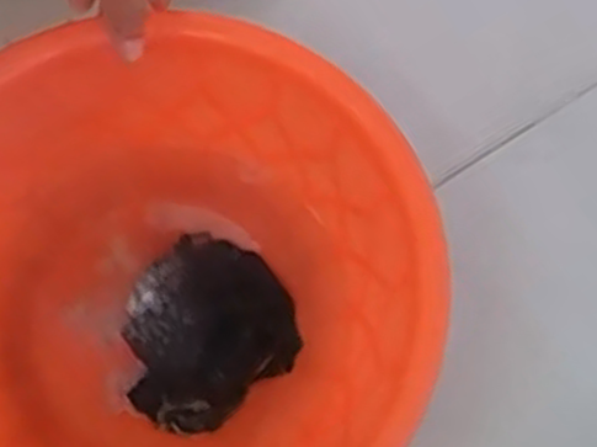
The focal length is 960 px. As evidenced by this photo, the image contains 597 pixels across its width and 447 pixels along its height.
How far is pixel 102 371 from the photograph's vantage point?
2.254 feet

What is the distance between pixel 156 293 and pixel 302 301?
12.4cm

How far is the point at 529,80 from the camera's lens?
995 millimetres

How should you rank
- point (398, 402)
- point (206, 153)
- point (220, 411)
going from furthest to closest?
point (206, 153), point (220, 411), point (398, 402)

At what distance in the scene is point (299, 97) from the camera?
2.160 feet

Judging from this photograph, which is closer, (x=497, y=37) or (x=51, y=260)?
(x=51, y=260)

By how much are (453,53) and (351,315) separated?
1.439ft

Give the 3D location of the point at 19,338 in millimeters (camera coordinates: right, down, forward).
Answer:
(-195, 80, 693)

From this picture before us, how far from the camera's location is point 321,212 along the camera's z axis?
71.6 centimetres

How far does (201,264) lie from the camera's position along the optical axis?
681 mm

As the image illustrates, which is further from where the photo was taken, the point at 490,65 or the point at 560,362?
the point at 490,65

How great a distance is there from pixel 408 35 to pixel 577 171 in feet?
1.006

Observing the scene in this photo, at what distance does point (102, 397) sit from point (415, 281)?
9.47 inches

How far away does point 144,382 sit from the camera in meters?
0.666

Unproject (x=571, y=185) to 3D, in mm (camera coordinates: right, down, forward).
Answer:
(234, -33, 813)

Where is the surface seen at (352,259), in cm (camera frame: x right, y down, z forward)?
(3.9, 2.6, 69.5)

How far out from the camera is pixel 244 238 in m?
0.715

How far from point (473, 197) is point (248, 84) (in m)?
0.231

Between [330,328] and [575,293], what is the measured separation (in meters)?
0.220

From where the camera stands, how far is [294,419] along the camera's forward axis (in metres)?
0.675

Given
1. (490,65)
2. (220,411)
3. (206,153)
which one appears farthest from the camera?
(490,65)

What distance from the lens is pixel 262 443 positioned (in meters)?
0.672

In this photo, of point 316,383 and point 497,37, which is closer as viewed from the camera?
point 316,383
